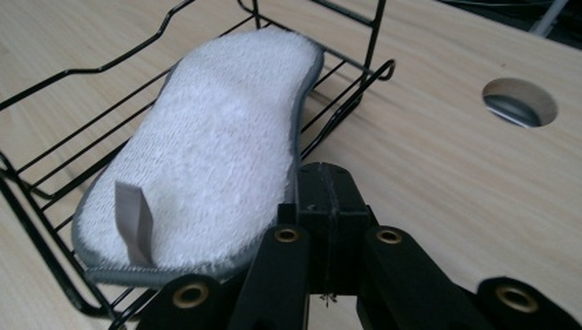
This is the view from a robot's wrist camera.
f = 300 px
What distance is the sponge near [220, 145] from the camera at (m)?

0.139 m.

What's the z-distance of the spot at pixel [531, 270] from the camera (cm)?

15.6 cm.

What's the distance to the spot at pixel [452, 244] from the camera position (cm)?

16.6 cm.

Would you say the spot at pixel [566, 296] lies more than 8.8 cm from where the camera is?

Yep.

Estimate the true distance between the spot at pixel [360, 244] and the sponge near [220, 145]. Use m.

0.087 m.

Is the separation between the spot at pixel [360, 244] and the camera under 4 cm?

Nope.

